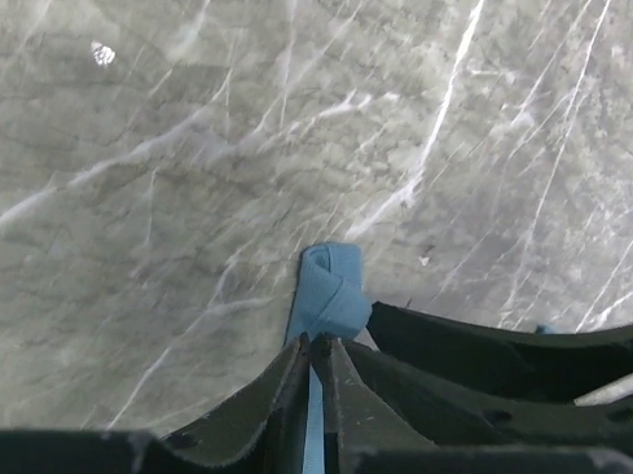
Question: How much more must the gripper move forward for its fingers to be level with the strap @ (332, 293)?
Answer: 60 millimetres.

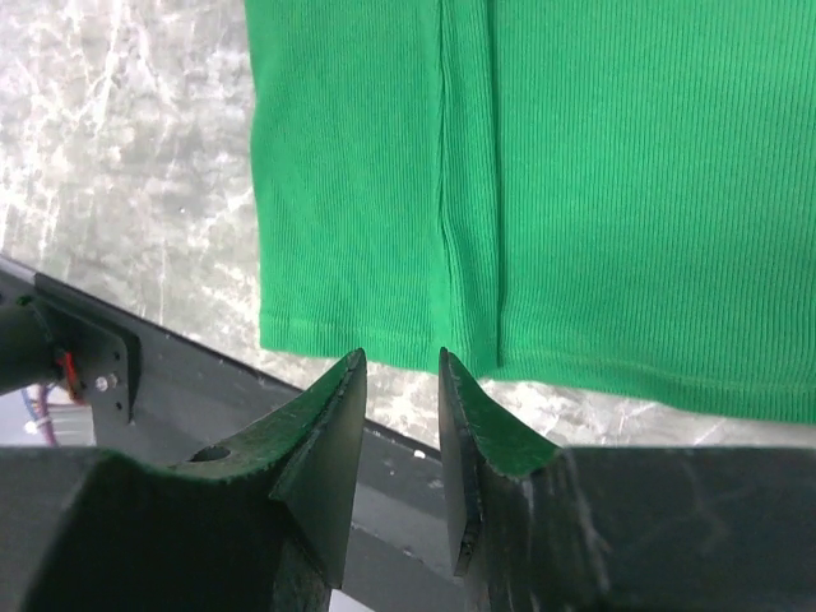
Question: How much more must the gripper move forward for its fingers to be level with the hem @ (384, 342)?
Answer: 56 millimetres.

